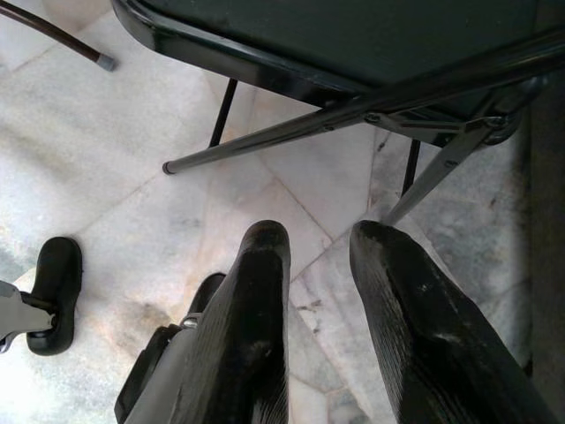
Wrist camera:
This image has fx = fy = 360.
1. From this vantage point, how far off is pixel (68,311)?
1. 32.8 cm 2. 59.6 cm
2.
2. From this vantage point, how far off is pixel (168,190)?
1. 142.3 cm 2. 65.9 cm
2.
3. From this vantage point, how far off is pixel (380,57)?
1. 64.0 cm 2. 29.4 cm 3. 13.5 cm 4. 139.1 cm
2.
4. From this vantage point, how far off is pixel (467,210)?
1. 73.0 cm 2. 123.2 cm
1.
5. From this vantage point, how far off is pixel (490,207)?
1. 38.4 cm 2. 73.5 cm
2.
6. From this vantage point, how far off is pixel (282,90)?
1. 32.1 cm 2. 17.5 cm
1.
